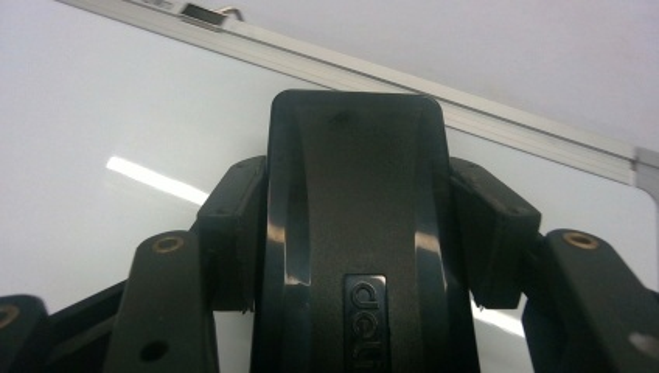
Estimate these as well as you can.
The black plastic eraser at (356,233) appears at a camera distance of 78mm.
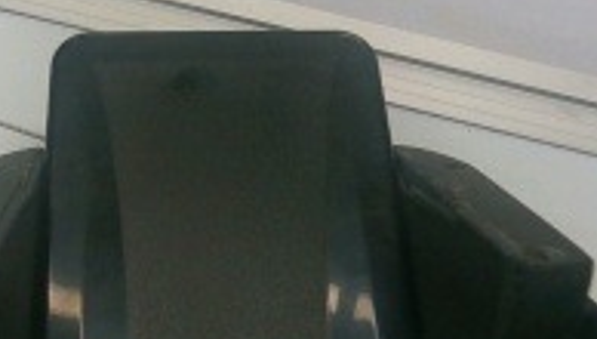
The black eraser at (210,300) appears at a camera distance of 77mm.
